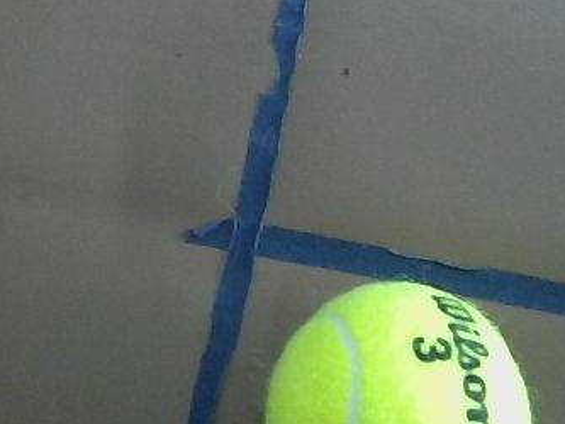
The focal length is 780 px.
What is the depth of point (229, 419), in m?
0.240
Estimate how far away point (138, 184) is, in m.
0.251
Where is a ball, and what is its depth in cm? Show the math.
Location: (399, 401)
Opposite edges: (268, 396), (526, 396)
Size in the image = 526 − 268 = 258 px
True size ≈ 6.4 cm
Depth = focal length × true size / size in the image = 780 × 6.4 / 258 = 19.3 cm
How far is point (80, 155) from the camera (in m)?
0.253
